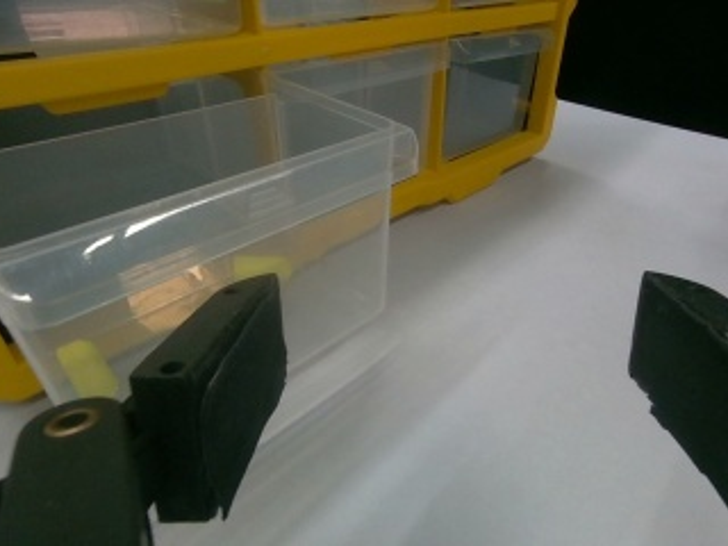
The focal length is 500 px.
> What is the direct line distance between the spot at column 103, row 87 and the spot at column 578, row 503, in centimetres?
My estimate is 21.5 centimetres.
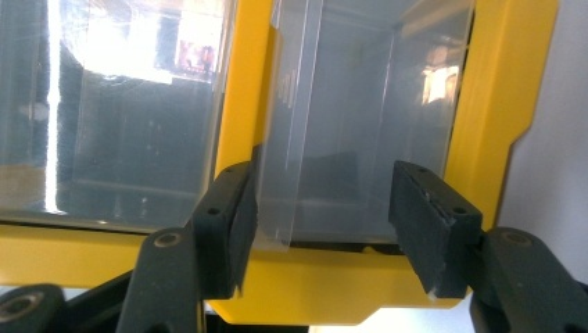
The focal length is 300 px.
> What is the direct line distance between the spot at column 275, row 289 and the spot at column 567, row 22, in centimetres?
My estimate is 14.4 centimetres.
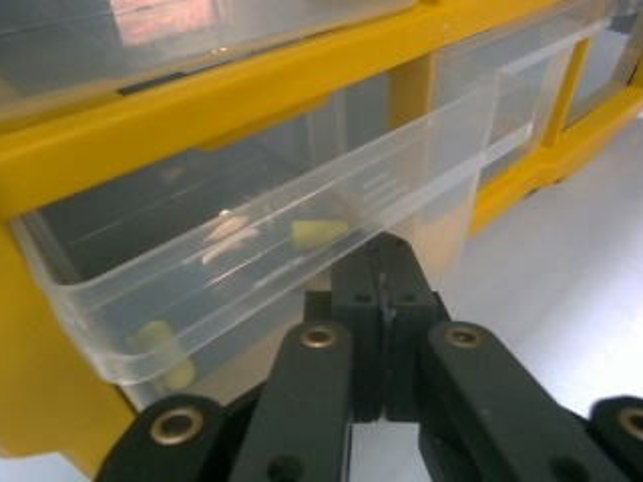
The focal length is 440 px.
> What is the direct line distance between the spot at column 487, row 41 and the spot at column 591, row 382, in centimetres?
My estimate is 13.2 centimetres.
